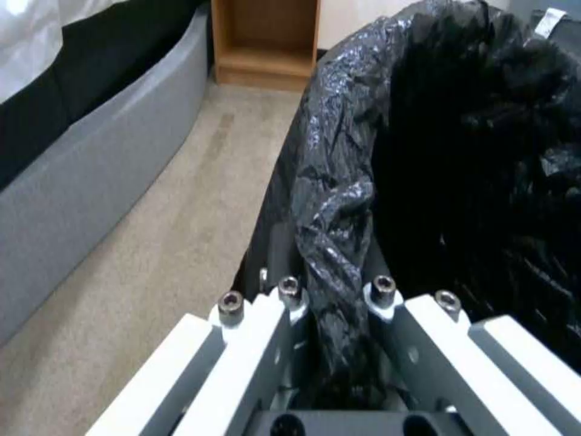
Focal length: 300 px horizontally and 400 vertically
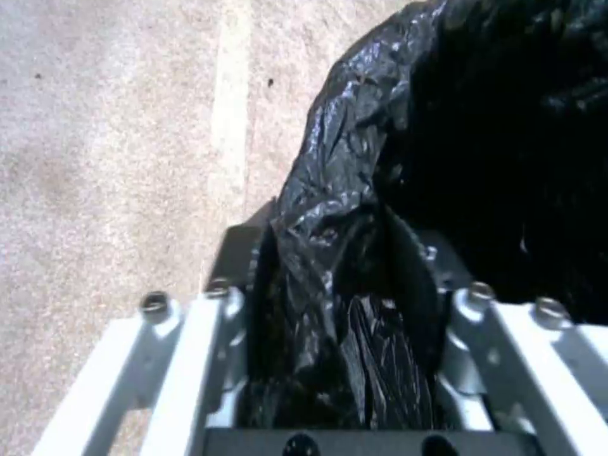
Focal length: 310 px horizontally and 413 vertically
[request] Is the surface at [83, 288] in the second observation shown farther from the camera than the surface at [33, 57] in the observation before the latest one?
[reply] Nope.
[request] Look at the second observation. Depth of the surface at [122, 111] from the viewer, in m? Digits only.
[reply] 0.379
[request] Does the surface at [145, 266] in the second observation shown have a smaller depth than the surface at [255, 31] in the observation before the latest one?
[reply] Yep.
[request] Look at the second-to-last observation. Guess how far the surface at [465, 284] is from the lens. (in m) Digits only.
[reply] 0.239
